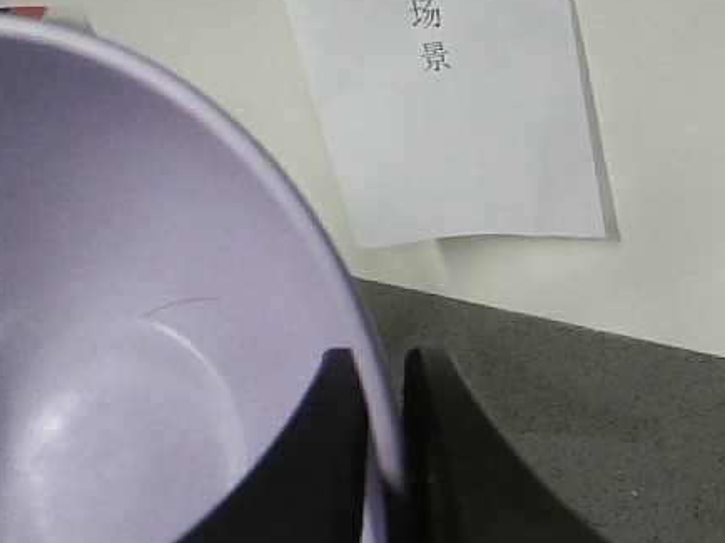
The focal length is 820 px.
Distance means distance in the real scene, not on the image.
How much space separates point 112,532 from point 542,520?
115mm

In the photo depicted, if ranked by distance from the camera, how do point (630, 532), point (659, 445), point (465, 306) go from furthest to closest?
point (465, 306) → point (659, 445) → point (630, 532)

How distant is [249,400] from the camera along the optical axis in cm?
16.4

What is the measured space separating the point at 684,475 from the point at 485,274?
0.846 feet

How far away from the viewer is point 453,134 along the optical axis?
64.0 cm

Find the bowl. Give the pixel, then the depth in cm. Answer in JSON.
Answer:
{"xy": [57, 395], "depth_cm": 17.2}

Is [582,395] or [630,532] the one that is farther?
[582,395]

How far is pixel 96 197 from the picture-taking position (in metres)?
0.155

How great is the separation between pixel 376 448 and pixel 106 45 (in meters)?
0.066

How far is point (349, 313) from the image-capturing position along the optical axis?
112 mm

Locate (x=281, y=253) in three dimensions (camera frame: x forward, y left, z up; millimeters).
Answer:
(143, 14, 3)

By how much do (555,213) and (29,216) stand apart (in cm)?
53.7

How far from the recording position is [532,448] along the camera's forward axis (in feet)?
2.076

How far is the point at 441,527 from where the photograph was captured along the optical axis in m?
0.077

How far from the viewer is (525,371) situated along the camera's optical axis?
70.4 cm

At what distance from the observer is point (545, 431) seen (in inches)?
25.28

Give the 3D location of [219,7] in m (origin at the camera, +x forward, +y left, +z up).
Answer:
(0.752, 0.131, 0.243)

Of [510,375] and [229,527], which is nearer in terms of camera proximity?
[229,527]
